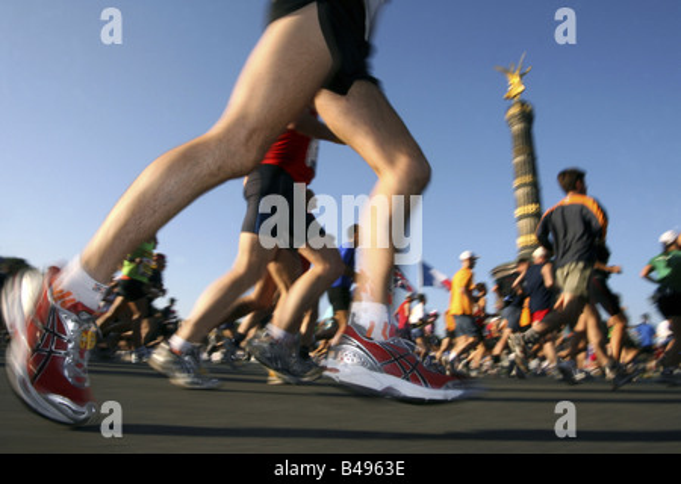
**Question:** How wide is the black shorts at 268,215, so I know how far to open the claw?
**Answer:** 0.29 metres.

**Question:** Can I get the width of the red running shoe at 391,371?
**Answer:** 0.11 metres.

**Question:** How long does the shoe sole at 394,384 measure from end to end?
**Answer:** 0.30 metres.

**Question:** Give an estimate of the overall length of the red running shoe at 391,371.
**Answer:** 0.29 metres.

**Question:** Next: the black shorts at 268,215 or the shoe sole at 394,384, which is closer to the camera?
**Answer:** The shoe sole.

